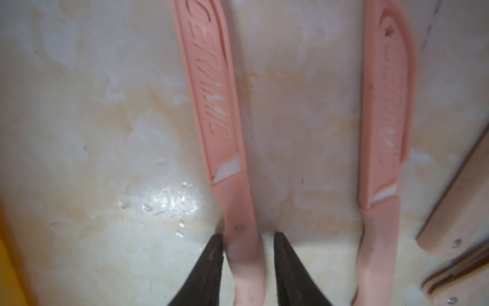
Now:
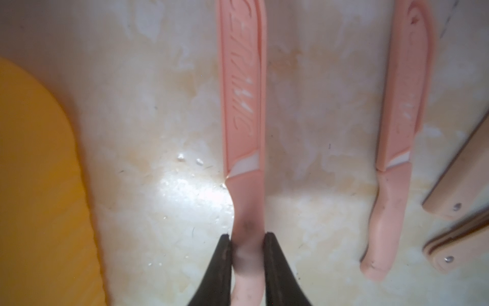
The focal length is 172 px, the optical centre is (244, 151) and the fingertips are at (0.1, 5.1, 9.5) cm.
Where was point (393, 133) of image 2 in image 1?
[376, 164]
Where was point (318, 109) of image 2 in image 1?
[284, 138]
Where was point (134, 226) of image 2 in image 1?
[78, 284]
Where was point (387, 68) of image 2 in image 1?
[362, 86]
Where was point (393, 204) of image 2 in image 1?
[382, 245]
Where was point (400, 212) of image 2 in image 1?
[391, 253]
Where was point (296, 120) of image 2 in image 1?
[259, 154]
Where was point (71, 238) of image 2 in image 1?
out of view
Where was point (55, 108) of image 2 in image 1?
out of view
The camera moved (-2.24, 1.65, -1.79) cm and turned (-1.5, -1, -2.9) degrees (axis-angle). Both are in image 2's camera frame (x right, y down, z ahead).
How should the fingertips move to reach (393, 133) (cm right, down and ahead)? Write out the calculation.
Match in image 1: (376, 164)
Lens distortion: small
Corrected for the turn = (376, 164) rotated by (1.5, 1, 2.9) degrees = (380, 166)
Parallax in y = 166 - 133 = 33 px
Pixels from centre = 166 - 151 = 15 px
Depth = (focal length * move down - pixels from centre * move ahead) / parallax = (172 * 1.65 - 15 * (-1.79)) / 33 = (283.8 - (-26.85)) / 33 = 310.65 / 33 = 9.4 cm
Right of the camera = (x - centre x) * depth / focal length = (393 - 244) * 9.4 / 172 = 8.1 cm
Down from the camera = (y - centre y) * depth / focal length = (133 - 151) * 9.4 / 172 = -1.0 cm
From the fingertips = (right, down, depth) - fingertips = (8.1, -1.0, 9.4) - (0.1, 5.1, 9.5) = (8.0, -6.1, -0.1) cm
If I closed now, would that point be between the fingertips? no
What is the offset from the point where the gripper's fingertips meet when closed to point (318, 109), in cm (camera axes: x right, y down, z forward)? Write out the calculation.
Match in image 1: (284, 138)
Lens distortion: small
Corrected for the turn = (284, 138) rotated by (1.5, 1, 2.9) degrees = (288, 136)
Parallax in x = 288 - 318 = -30 px
Pixels from centre = 288 - 244 = 44 px
Depth = (focal length * move right - pixels from centre * move ahead) / parallax = (172 * (-2.24) - 44 * (-1.79)) / (-30) = (-385.28 - (-78.76)) / (-30) = -306.52 / (-30) = 10.2 cm
Right of the camera ~ 4.4 cm
Down from the camera ~ -2.3 cm
From the fingertips = (right, down, depth) - fingertips = (4.4, -2.3, 10.2) - (0.1, 5.1, 9.5) = (4.3, -7.4, 0.7) cm
If I closed now, would that point be between the fingertips? no
